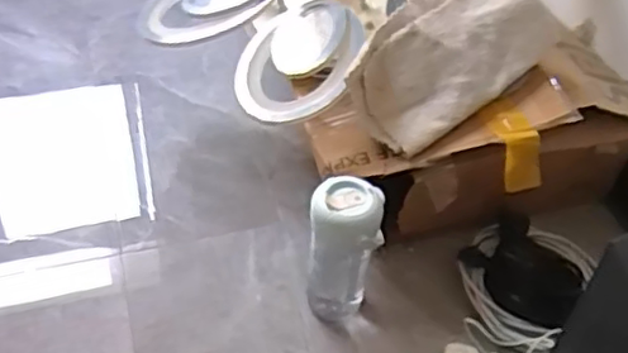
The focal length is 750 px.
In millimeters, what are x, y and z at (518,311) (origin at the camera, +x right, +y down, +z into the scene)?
(274, 180, 1014)

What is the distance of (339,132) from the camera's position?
1.021 m

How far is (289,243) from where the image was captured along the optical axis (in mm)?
1114

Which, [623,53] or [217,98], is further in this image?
[217,98]

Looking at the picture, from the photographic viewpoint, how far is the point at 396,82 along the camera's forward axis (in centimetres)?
100.4

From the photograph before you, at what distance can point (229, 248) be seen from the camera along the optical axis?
3.647ft

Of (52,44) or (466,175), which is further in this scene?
(52,44)

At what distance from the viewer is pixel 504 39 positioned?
997 mm

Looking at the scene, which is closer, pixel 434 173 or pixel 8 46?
pixel 434 173

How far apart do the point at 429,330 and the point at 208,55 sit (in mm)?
627

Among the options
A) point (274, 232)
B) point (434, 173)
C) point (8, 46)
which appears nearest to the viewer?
point (434, 173)

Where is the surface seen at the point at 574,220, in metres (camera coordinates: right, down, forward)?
(0.418, 0.070, 1.206)

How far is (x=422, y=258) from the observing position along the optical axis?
3.567ft

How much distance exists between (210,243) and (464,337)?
1.258 ft

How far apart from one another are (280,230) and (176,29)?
13.78 inches

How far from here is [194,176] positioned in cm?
118.9

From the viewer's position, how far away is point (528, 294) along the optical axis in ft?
3.331

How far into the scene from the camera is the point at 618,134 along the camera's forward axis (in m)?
1.064

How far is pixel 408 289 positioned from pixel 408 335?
0.064m

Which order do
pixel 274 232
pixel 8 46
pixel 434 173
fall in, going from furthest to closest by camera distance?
1. pixel 8 46
2. pixel 274 232
3. pixel 434 173

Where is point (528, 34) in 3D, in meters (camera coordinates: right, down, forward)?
(0.290, -0.192, 0.997)

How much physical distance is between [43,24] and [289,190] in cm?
62.9

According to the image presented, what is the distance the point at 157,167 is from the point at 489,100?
1.718 feet
